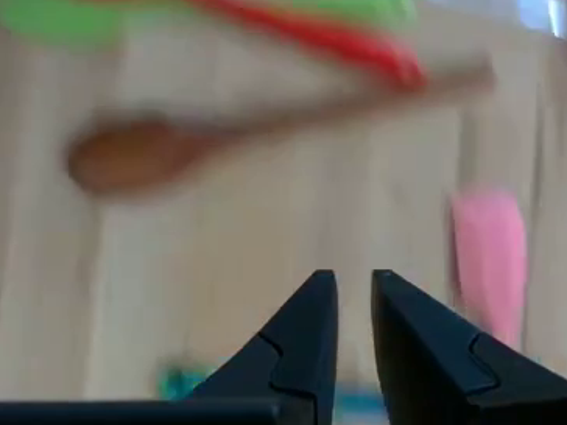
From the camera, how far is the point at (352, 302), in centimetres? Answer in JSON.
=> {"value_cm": 26.1}
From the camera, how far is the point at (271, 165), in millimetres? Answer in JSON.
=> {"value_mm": 261}
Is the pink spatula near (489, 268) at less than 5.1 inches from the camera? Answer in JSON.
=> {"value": false}
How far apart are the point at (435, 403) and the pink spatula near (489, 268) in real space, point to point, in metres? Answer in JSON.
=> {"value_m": 0.210}
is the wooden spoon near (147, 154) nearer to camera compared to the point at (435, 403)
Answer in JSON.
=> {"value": false}
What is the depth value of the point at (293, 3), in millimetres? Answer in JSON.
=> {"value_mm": 263}
